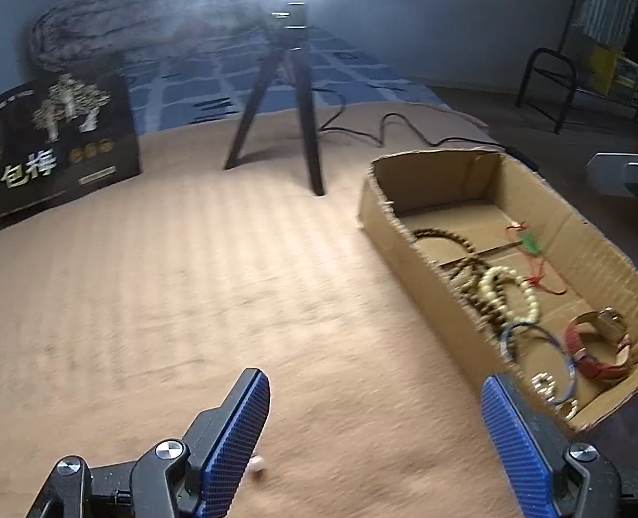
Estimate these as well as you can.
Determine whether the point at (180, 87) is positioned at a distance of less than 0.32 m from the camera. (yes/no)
No
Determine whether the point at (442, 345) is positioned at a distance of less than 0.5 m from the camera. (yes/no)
Yes
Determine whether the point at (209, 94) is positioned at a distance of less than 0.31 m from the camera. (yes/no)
No
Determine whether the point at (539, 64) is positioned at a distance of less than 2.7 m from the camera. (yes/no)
Yes
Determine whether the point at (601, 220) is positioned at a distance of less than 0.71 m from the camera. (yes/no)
No
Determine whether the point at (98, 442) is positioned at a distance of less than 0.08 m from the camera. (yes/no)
No
